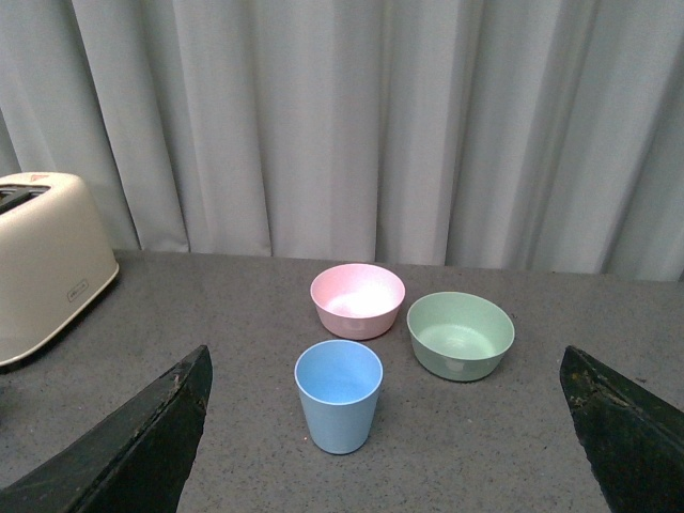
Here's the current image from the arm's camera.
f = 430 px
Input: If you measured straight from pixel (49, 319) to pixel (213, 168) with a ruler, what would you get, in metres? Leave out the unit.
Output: 0.283
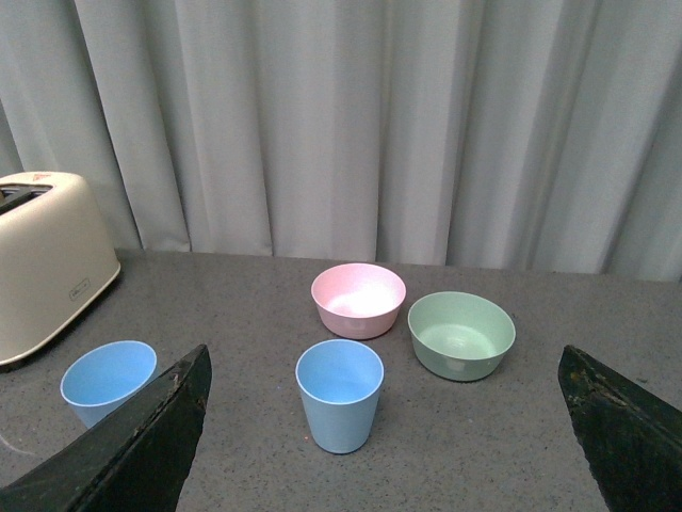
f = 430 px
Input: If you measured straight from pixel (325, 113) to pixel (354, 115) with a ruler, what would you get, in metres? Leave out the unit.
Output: 0.039
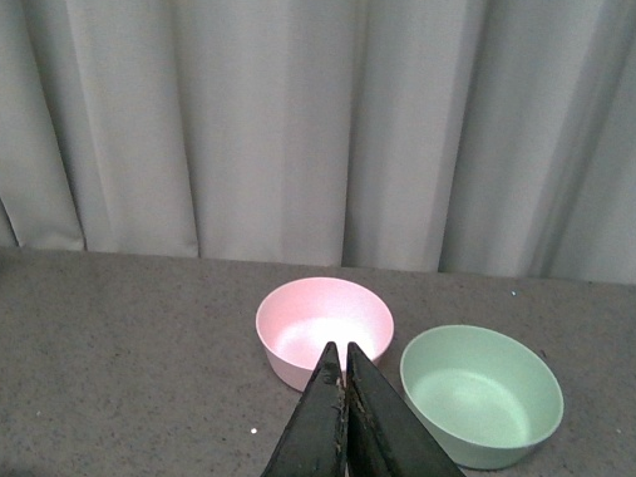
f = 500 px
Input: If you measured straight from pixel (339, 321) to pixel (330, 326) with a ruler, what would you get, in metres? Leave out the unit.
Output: 0.010
